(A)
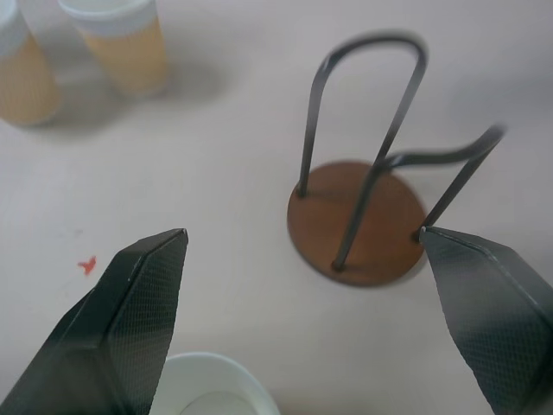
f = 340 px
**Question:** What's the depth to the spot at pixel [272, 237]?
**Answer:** Roughly 9.7 inches.

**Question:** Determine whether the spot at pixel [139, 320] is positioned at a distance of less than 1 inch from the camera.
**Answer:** no

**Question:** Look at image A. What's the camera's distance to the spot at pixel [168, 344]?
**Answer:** Somewhere near 3.3 inches.

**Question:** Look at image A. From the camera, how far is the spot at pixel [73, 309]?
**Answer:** The depth is 2.5 inches.

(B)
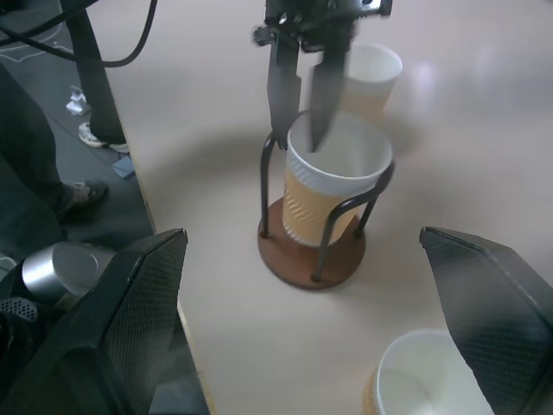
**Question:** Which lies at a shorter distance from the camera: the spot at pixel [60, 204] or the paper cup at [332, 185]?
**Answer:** The paper cup at [332, 185], by the look of it.

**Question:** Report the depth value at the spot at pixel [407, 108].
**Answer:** Maybe 17.3 inches.

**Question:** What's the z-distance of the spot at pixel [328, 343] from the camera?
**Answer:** Approximately 11.1 inches.

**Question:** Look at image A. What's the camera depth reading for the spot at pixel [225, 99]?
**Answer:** Roughly 12.5 inches from the viewpoint.

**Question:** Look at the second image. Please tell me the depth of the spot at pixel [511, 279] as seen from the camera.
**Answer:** Estimated at 2.6 inches.

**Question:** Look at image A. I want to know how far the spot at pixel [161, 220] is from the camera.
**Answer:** 9.9 inches from the camera.

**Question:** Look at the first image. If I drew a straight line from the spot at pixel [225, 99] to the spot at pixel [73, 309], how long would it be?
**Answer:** Around 11.1 inches.

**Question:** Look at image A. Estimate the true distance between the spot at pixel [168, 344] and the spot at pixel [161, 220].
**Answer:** Roughly 7.0 inches in a straight line.

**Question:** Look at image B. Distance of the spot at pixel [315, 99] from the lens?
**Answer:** 8.3 inches from the camera.

